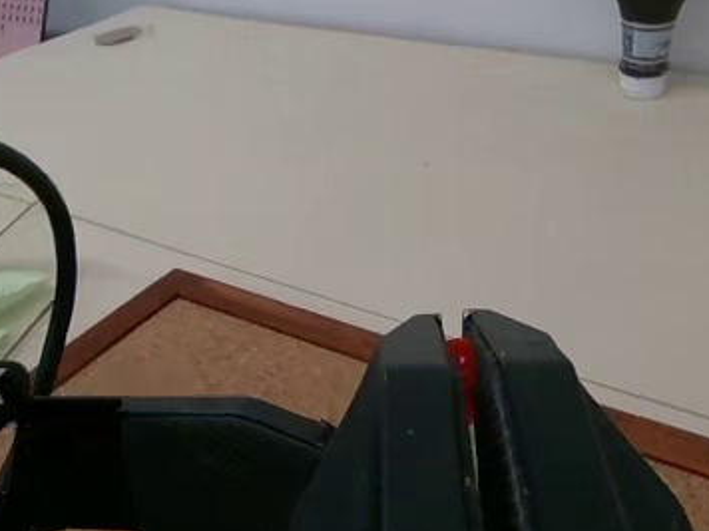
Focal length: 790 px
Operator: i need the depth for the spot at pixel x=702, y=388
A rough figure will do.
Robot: roughly 32cm
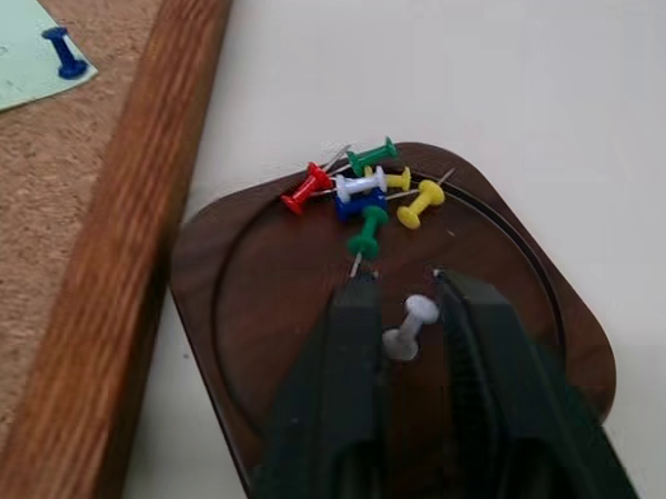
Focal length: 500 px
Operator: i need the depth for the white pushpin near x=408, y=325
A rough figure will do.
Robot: roughly 11cm
